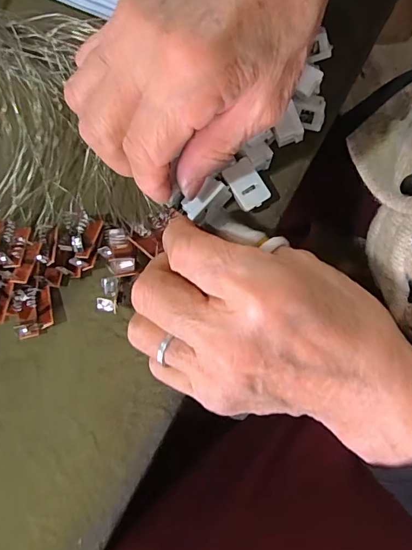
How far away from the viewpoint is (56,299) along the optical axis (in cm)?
23.0

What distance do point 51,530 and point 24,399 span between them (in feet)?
0.21

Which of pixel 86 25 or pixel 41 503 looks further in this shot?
pixel 86 25

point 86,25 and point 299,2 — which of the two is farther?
point 86,25

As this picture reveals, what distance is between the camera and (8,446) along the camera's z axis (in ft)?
0.71

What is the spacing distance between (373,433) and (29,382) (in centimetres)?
17.3

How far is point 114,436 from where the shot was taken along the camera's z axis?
0.706 ft

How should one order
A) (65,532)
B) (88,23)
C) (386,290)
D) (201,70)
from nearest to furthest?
(201,70), (65,532), (88,23), (386,290)

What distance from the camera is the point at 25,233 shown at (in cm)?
21.2

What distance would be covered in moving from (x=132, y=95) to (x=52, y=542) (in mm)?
212

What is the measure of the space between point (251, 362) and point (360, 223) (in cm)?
31.0

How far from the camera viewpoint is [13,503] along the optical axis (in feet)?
0.69

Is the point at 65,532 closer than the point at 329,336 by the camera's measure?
No

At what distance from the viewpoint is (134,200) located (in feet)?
0.79

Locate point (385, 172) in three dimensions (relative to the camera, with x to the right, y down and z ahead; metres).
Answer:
(0.130, -0.074, 0.290)

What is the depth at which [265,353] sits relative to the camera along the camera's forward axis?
0.491 ft

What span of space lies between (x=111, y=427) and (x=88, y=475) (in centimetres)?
2.6

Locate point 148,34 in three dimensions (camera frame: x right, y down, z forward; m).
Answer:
(-0.021, -0.087, 0.149)

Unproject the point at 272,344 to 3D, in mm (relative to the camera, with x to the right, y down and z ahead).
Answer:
(24, 25, 148)

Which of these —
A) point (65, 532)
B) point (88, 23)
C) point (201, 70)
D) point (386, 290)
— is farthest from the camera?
point (386, 290)

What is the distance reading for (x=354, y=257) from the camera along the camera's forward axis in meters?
0.40

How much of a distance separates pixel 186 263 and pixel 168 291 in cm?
1.4

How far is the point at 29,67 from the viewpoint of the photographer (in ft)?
0.80
